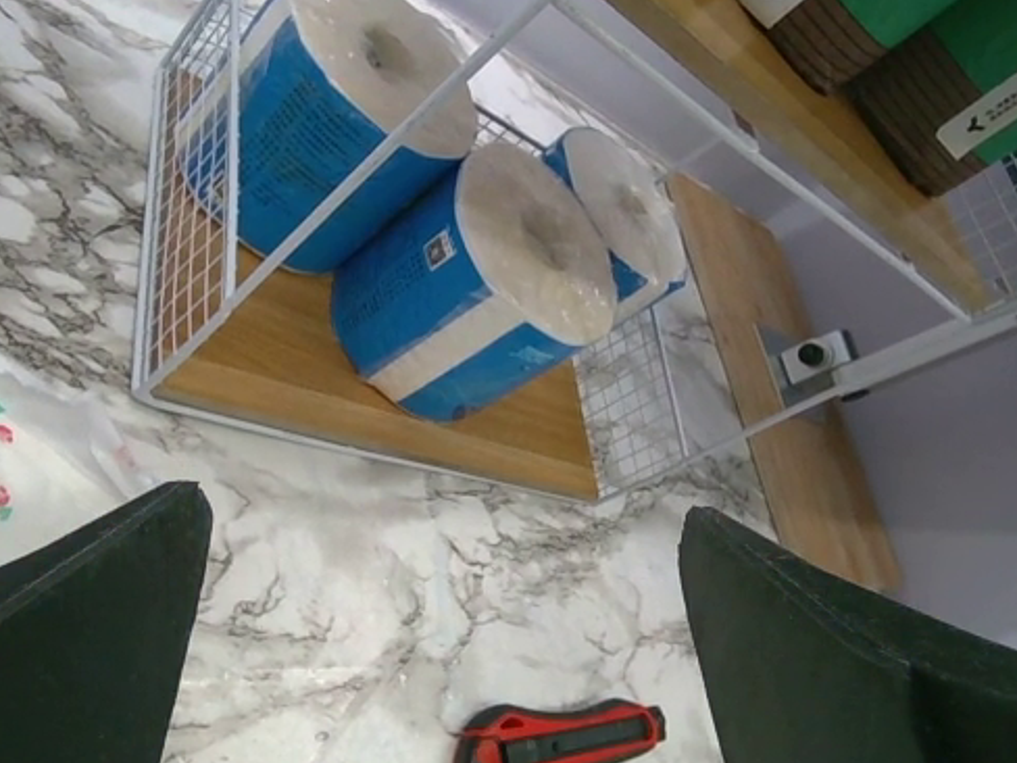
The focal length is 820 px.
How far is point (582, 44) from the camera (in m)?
0.739
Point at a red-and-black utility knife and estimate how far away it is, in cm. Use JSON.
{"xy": [513, 749], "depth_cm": 38.8}
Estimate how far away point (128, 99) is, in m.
0.406
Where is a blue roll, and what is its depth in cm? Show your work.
Position in the image: (611, 180)
Edges: (584, 128), (660, 300)
Apparent size = sqrt((660 - 584)^2 + (300 - 128)^2) = 188 px
True size: about 11.4 cm
Distance from the camera = focal length * true size / apparent size = 820 * 11.4 / 188 = 49.7 cm
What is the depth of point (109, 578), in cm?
11.0
